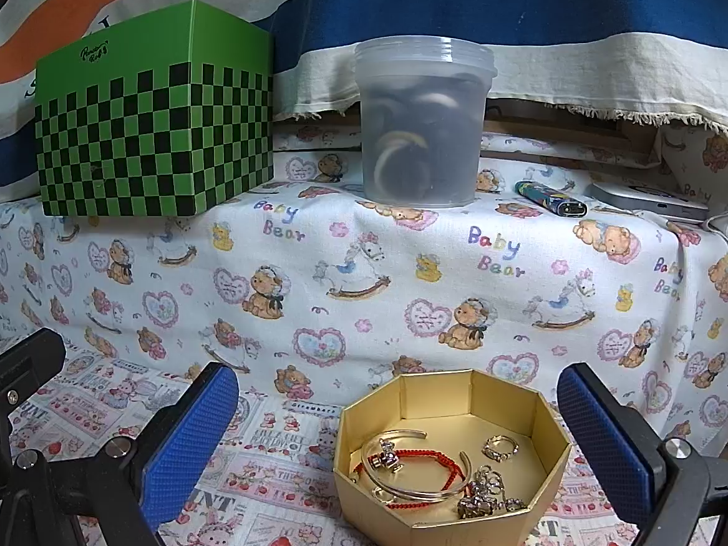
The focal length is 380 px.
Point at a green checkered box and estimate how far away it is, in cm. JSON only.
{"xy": [154, 110], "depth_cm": 18.2}
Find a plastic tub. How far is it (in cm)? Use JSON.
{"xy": [424, 88], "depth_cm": 20.6}
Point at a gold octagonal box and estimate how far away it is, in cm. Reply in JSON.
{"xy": [459, 409], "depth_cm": 24.6}
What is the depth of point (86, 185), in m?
0.201
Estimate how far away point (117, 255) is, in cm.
23.9
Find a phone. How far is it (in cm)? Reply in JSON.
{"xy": [635, 198], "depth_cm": 23.8}
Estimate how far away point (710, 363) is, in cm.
22.9
